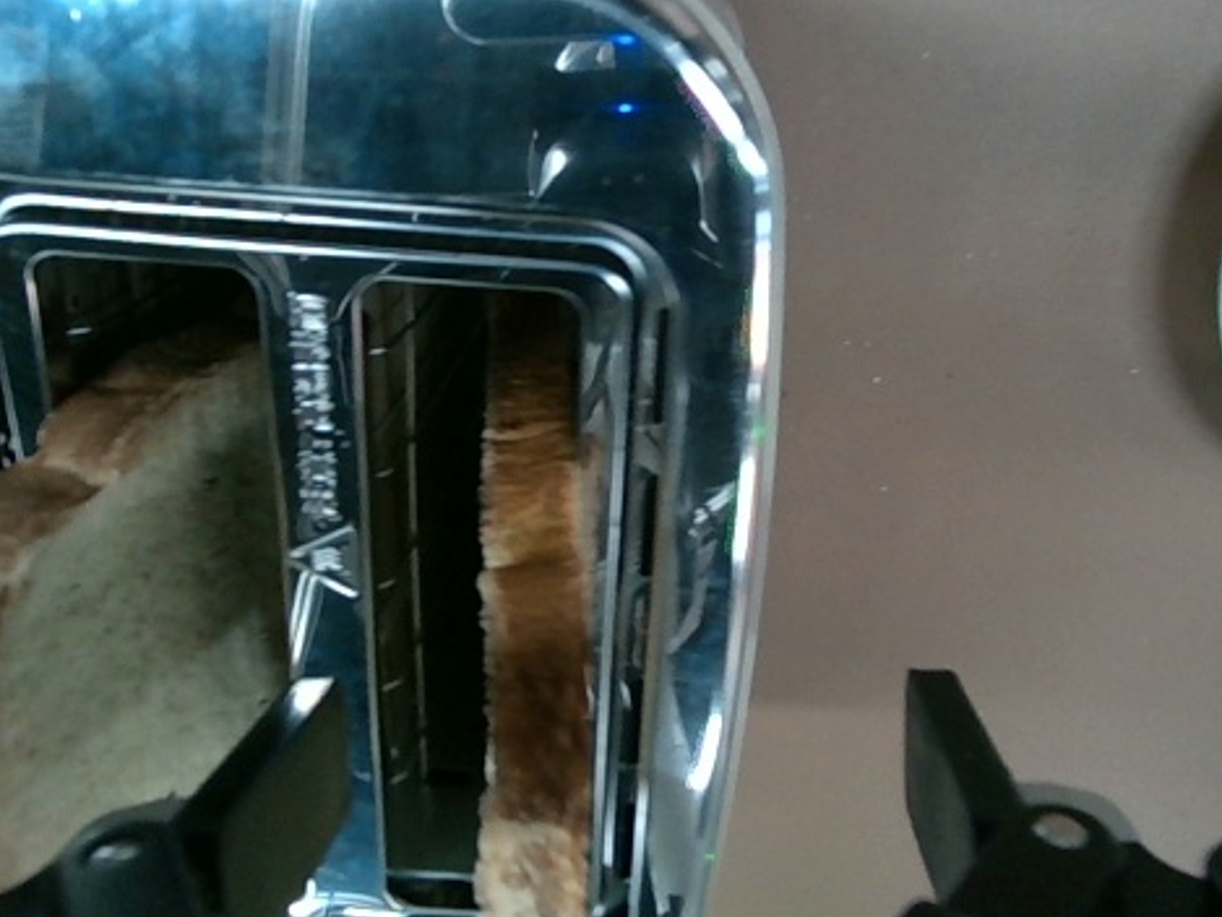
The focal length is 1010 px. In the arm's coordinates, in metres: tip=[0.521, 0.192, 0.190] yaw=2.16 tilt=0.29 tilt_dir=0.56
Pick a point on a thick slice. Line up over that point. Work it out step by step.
Thick slice: at (89, 597)
Going straight down, the gripper lands at: (636, 629)
Offset right in the image ≈ -0.081 m
Offset up in the image ≈ 0.024 m
Image right, in the arm's axes = (cos(yaw), sin(yaw)) = (cos(2.16), sin(2.16)) = (-0.556, 0.831)
Image up, in the arm's axes = (-sin(yaw), cos(yaw)) = (-0.831, -0.556)
Move = offset right · image right + offset up · image up = -0.081 · (-0.556, 0.831) + 0.024 · (-0.831, -0.556) = (0.025, -0.081) m
Target = tip + move = (0.521, 0.192) + (0.025, -0.081) = (0.546, 0.111) m
Length of the move = √(0.025² + (-0.081)²) = 0.085 m
Lined up already (within 0.02 m)? 0.085 ≥ 0.02, so no
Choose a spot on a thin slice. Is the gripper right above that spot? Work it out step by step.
Thin slice: at (535, 626)
Going straight down, the gripper lands at: (636, 629)
Offset right in the image ≈ -0.013 m
Offset up in the image ≈ 0.021 m
Image right, in the arm's axes = (cos(yaw), sin(yaw)) = (cos(2.16), sin(2.16)) = (-0.556, 0.831)
Image up, in the arm's axes = (-sin(yaw), cos(yaw)) = (-0.831, -0.556)
Move = offset right · image right + offset up · image up = -0.013 · (-0.556, 0.831) + 0.021 · (-0.831, -0.556) = (-0.010, -0.022) m
Target = tip + move = (0.521, 0.192) + (-0.010, -0.022) = (0.511, 0.170) m
Length of the move = √((-0.010)² + (-0.022)²) = 0.024 m
Lined up (within 0.02 m)? 0.024 ≥ 0.02, so no
